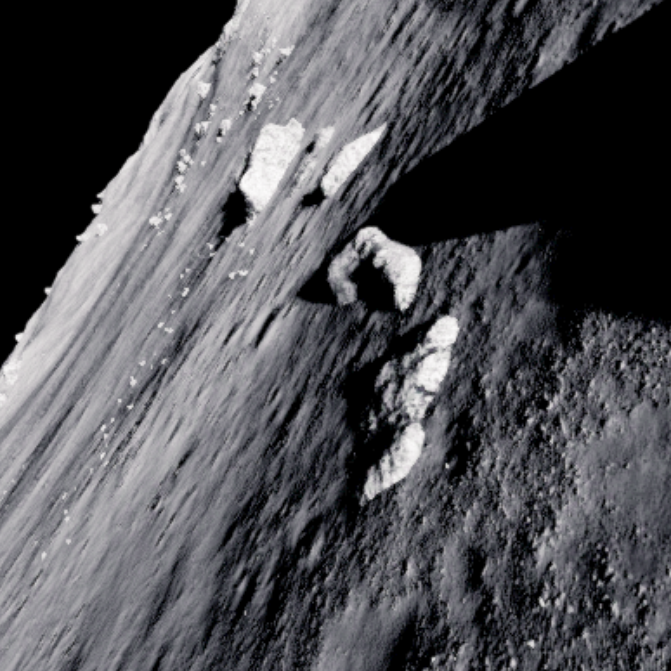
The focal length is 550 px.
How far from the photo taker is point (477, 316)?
856cm

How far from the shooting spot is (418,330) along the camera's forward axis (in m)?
9.71

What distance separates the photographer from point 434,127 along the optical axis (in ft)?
48.2

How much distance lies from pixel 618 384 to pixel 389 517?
3.50 m

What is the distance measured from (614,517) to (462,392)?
2.77 metres

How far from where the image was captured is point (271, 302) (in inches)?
731

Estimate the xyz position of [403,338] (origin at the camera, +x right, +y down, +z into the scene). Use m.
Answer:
(1.16, 0.00, 10.10)

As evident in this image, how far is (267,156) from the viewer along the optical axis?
2786cm

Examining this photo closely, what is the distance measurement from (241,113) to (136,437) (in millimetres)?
53897

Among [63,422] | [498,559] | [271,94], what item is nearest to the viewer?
[498,559]

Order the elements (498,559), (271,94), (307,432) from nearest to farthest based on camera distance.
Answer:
1. (498,559)
2. (307,432)
3. (271,94)

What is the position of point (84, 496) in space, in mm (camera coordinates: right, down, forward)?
(-10884, 6780, 24240)

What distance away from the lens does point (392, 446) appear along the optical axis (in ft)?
27.6

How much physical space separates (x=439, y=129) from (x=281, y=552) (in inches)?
421

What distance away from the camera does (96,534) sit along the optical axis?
20.0 m

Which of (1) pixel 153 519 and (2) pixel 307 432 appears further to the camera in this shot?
(1) pixel 153 519

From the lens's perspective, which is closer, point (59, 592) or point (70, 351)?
point (59, 592)

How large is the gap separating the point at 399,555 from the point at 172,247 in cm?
4714

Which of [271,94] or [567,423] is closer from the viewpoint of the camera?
[567,423]

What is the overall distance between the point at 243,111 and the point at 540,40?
6066cm

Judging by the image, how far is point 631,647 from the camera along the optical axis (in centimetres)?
483

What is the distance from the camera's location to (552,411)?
21.4ft

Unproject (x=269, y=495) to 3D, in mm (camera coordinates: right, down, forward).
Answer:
(-1353, 3058, 11441)
